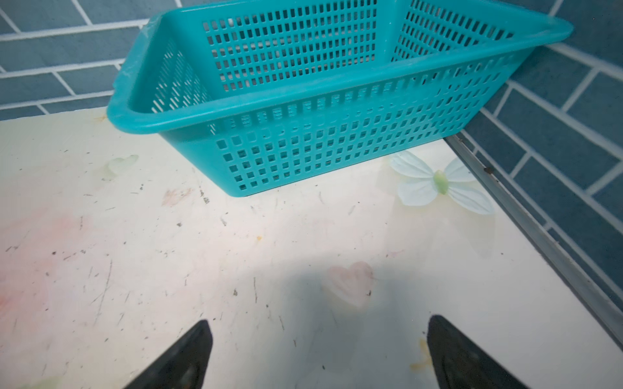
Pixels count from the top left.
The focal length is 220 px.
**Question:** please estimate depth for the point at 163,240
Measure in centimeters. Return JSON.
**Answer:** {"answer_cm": 19.9}

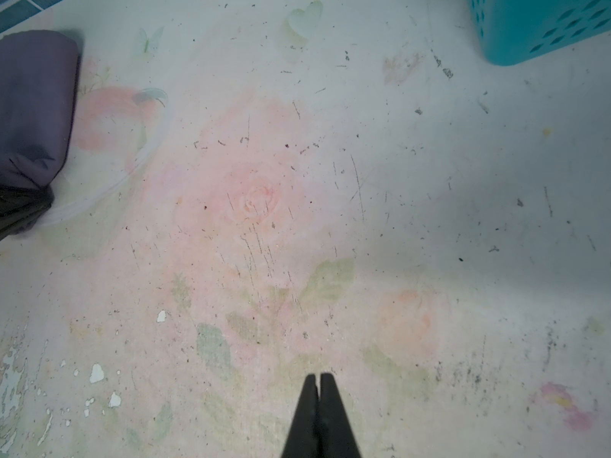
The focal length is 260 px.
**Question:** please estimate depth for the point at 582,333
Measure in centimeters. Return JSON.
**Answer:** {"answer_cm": 14.5}

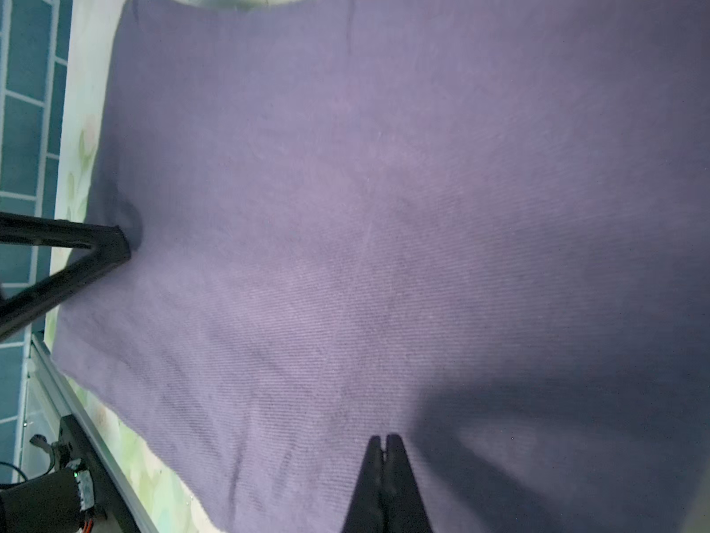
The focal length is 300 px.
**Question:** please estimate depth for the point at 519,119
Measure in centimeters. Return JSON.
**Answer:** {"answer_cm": 9.5}

